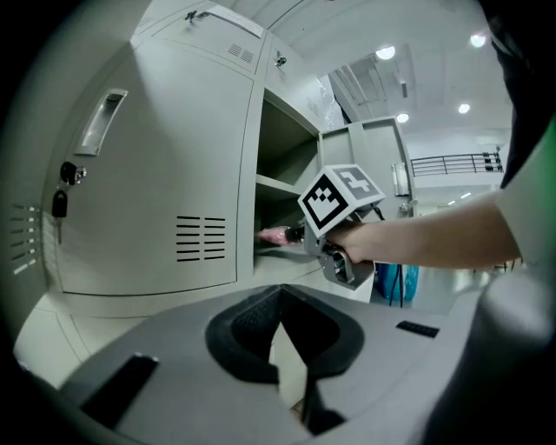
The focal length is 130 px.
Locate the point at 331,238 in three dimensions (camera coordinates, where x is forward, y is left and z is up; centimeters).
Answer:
(18.6, -7.8, -2.5)

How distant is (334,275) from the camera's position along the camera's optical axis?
0.18 metres

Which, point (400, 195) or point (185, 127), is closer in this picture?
point (185, 127)

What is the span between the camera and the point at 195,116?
5.70 inches

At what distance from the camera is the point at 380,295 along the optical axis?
44.61 inches

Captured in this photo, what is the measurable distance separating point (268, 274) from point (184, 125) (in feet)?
0.93

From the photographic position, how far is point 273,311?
0.301ft

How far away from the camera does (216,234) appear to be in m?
0.18

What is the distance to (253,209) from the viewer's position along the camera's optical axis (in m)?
0.22

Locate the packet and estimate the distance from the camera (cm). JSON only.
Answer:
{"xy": [273, 233], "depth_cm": 31.0}

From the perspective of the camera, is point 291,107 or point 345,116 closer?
point 291,107

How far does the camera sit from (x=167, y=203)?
0.13 m

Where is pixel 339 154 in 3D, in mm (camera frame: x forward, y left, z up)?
(364, -189, 212)

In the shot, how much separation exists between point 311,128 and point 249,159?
299 millimetres

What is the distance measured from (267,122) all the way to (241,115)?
197 mm

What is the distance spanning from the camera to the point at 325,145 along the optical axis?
1.286 feet

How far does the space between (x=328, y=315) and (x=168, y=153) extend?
230mm

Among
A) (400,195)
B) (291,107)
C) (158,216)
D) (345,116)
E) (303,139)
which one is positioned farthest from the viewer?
(345,116)

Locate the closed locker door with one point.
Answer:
[157, 174]
